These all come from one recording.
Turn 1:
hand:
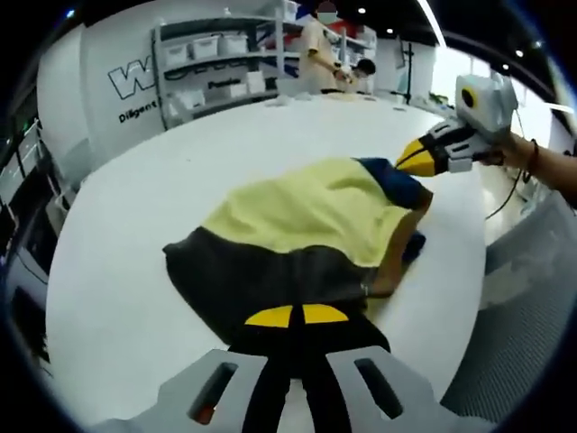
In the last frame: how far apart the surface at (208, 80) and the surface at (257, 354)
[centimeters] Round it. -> 290 centimetres.
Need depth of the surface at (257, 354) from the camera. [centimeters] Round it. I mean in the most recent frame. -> 6 centimetres.
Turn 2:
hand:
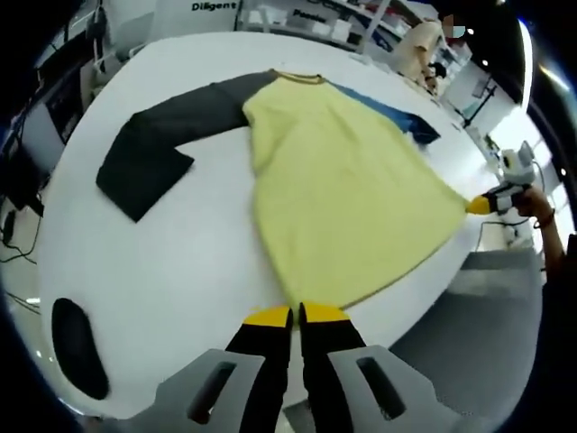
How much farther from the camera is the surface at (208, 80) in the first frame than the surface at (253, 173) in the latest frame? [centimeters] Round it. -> 175 centimetres.
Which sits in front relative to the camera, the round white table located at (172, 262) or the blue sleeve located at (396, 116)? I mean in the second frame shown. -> The round white table.
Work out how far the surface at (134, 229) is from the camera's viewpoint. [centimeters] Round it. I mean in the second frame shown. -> 13 centimetres.
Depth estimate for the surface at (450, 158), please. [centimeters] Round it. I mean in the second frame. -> 44 centimetres.
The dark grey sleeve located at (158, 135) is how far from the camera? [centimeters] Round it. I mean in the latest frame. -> 18 centimetres.
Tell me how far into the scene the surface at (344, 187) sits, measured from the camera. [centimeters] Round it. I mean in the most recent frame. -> 21 centimetres.
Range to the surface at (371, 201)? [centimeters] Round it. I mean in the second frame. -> 21 centimetres.
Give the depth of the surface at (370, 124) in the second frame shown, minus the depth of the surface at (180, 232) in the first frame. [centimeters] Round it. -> 9 centimetres.
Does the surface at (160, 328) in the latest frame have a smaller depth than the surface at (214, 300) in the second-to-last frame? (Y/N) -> Y.
